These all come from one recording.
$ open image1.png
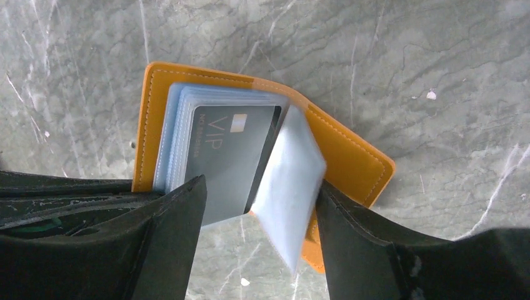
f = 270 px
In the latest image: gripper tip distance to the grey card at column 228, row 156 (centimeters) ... 2
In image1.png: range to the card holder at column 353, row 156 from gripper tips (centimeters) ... 5
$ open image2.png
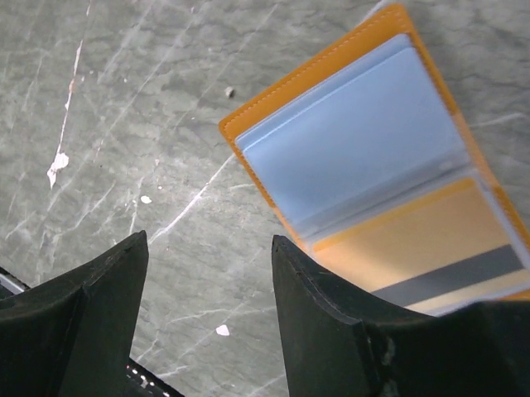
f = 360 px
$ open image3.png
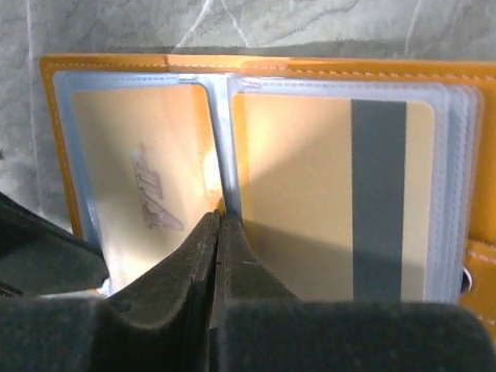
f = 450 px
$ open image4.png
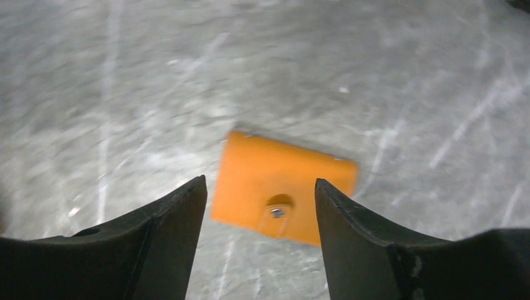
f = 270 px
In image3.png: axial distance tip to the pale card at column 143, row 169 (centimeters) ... 2
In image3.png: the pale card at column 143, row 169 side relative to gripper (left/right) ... left
